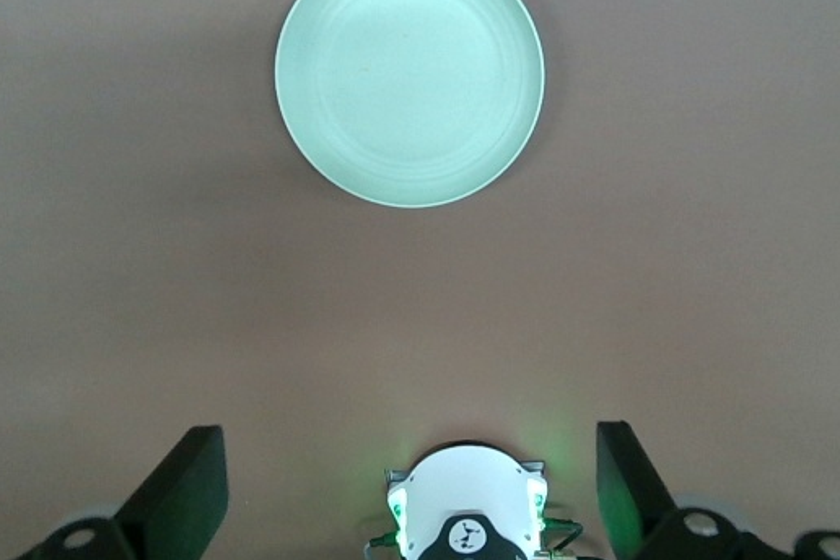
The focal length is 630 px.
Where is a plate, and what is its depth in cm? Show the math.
Location: (411, 56)
Opposite edges: (275, 74), (542, 74)
Size in the image = 542 - 275 = 267 px
Actual size ~ 22.5 cm
Depth = focal length * actual size / size in the image = 630 * 22.5 / 267 = 53.1 cm
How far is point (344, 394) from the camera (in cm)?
68.7
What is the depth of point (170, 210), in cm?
59.4
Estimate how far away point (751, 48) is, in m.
0.544
